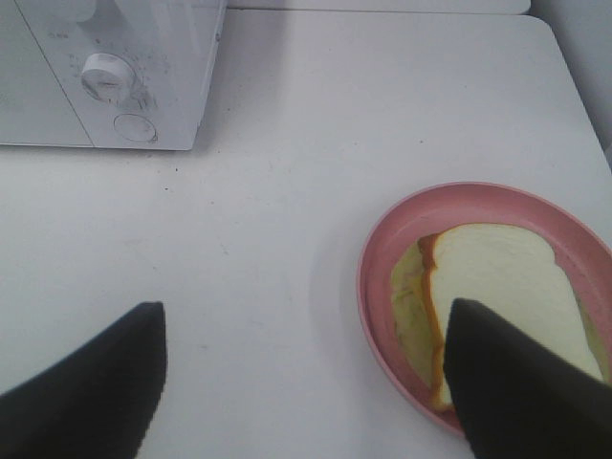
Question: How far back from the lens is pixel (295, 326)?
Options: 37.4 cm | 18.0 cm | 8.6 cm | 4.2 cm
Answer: 37.4 cm

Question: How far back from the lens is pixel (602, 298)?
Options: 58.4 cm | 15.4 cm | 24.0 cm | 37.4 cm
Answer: 37.4 cm

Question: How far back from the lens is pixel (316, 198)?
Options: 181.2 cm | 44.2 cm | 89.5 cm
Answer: 44.2 cm

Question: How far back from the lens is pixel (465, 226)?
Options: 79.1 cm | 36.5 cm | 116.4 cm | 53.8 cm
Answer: 36.5 cm

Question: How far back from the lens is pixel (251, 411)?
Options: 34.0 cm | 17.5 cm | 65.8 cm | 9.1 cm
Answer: 34.0 cm

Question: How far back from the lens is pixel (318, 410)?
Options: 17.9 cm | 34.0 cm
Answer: 34.0 cm

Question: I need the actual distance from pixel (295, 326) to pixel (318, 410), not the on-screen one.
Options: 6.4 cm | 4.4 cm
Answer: 6.4 cm

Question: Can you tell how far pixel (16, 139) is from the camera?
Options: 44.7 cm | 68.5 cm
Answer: 44.7 cm

